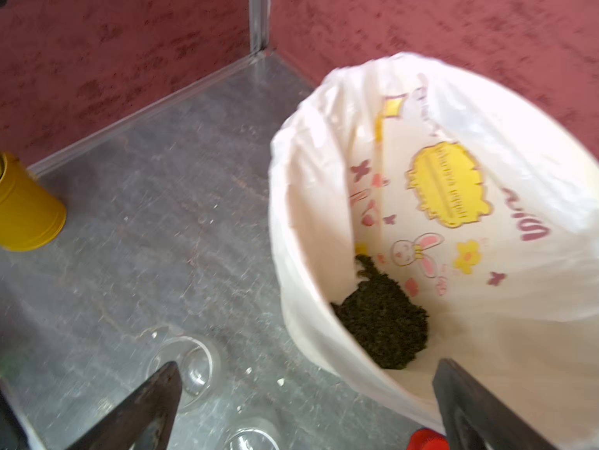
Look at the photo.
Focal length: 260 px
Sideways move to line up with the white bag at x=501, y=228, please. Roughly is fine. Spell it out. one hundred ninety-six millimetres to the right
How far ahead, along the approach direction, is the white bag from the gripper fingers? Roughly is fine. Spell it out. one hundred seventy-seven millimetres
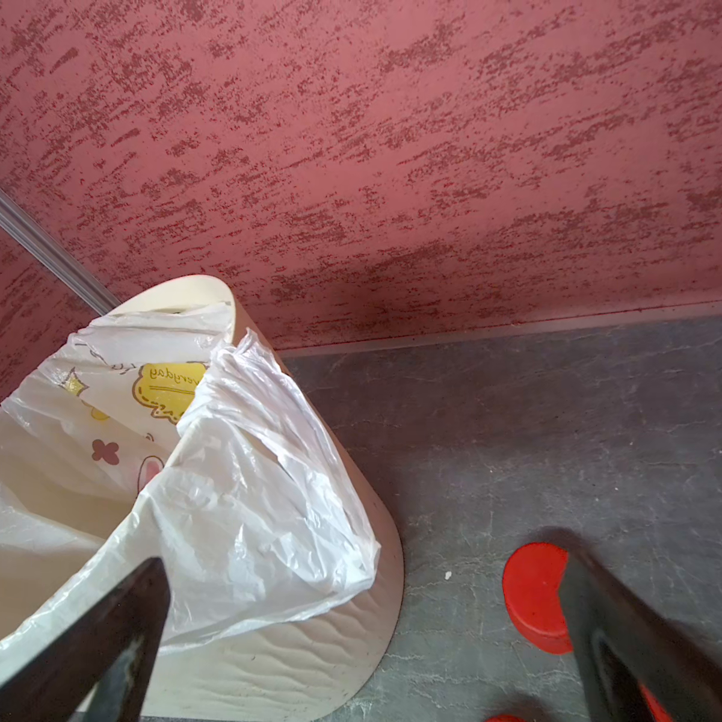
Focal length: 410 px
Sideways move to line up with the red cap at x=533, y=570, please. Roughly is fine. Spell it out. one hundred thirty-seven millimetres to the right
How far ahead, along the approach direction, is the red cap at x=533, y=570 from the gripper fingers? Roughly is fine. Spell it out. one hundred fifty-seven millimetres
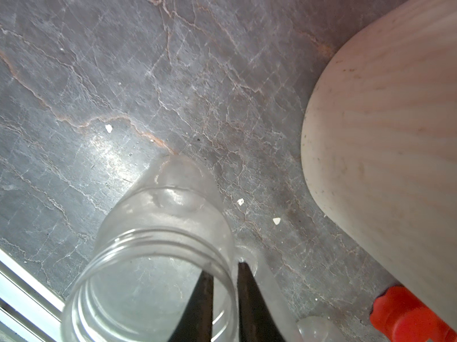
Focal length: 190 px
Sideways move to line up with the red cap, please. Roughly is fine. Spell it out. two hundred twenty millimetres to the right
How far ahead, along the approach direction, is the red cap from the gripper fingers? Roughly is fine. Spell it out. seventy-five millimetres
